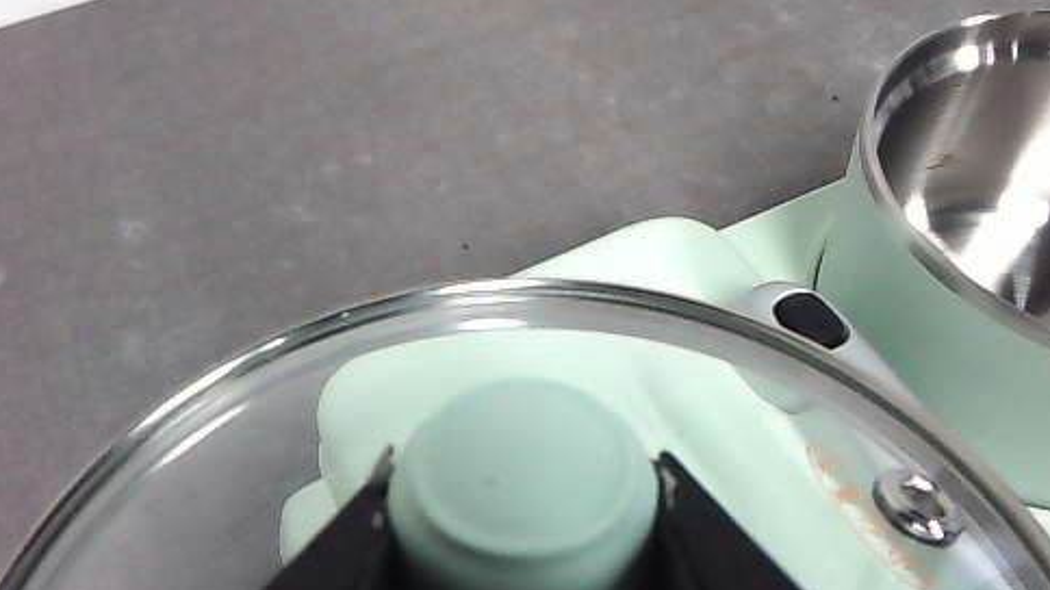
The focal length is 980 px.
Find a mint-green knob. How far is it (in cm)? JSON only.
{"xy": [521, 489], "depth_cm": 10.4}
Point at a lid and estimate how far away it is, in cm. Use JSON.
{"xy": [897, 532], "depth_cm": 16.7}
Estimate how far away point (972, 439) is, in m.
0.323
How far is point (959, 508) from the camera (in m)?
0.160
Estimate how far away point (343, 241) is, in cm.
48.4
